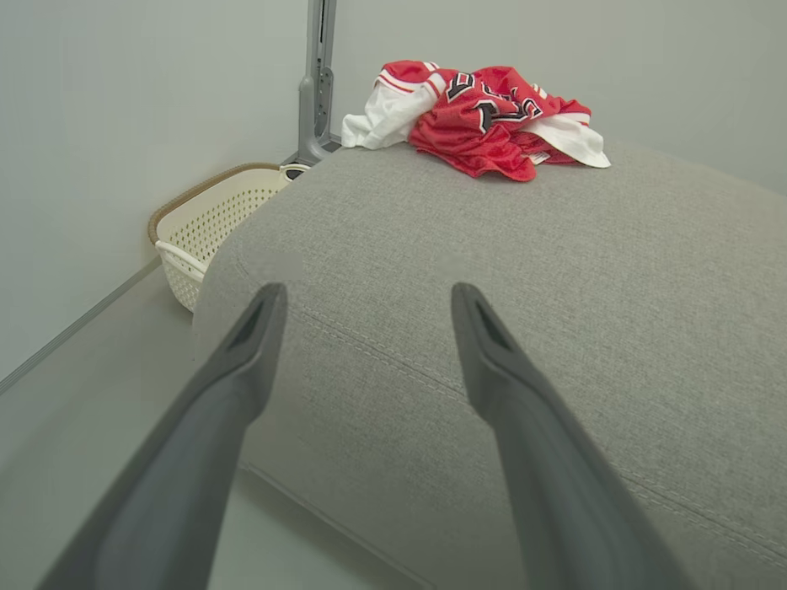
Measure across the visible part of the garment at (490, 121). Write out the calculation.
Real size: about 24.0 cm
Opposite edges: (364, 109), (599, 133)
Size in the image = sqrt((599 - 364)^2 + (133 - 109)^2) = 236 px
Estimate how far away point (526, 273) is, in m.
0.297
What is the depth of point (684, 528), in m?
0.207
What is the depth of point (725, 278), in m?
0.305
